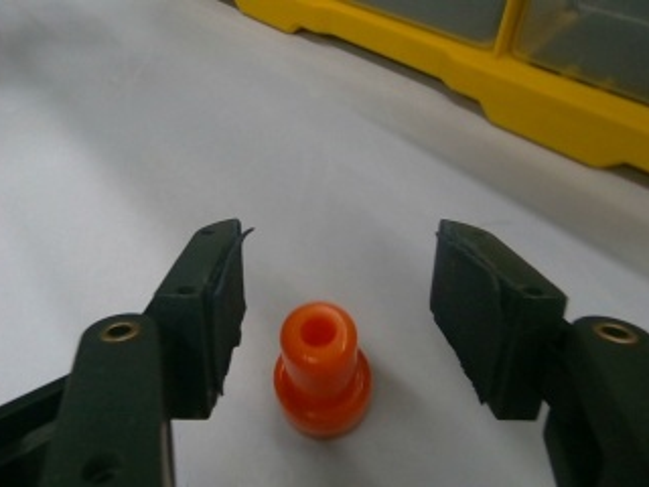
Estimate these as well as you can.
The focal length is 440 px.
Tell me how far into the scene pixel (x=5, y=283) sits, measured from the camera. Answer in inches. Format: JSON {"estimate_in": 6.0}
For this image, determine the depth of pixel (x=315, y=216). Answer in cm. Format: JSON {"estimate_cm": 17.4}
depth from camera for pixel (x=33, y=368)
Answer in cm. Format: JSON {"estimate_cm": 13.1}
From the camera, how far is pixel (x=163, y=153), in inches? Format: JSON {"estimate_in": 7.9}
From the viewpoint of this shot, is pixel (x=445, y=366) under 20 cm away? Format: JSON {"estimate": true}
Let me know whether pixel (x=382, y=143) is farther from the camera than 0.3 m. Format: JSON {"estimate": false}
